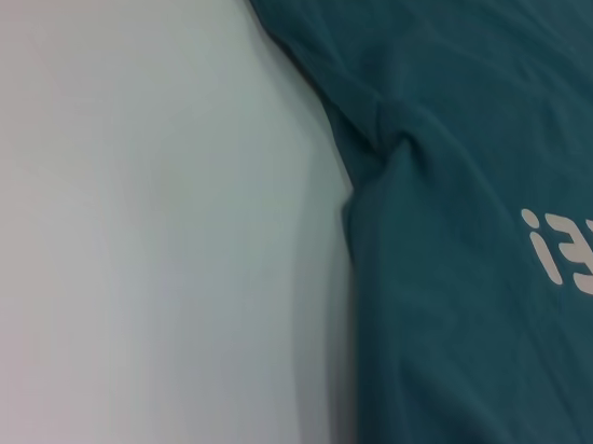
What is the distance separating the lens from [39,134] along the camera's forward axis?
239mm

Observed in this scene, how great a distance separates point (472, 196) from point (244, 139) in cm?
12.6

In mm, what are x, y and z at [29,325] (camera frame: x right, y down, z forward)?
(-79, 31, 196)

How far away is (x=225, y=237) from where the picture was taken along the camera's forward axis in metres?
0.26

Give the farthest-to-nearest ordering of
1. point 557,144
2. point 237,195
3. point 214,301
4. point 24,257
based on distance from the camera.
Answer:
point 557,144
point 237,195
point 214,301
point 24,257

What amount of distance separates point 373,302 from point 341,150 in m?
0.09

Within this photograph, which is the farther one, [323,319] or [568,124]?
[568,124]

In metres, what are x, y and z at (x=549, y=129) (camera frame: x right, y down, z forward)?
(0.169, -0.062, 0.443)

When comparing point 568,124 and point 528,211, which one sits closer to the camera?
point 528,211

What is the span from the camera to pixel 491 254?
32.1 cm

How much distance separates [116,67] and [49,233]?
9.4cm

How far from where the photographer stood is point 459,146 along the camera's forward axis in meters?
0.35

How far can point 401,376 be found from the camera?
0.24m

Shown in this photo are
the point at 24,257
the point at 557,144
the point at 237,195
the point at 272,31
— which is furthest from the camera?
the point at 557,144

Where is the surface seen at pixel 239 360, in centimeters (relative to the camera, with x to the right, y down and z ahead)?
(-1.9, 4.7, 22.5)

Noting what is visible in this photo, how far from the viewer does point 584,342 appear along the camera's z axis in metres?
0.32

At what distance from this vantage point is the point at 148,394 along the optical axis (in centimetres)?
20.2

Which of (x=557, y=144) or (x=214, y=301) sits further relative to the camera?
(x=557, y=144)

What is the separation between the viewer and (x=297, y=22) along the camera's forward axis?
0.36 metres

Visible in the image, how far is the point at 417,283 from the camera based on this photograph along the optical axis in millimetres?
279

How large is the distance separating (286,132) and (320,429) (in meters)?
0.14

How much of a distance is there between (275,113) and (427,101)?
0.11m

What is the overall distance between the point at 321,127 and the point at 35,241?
6.29 inches
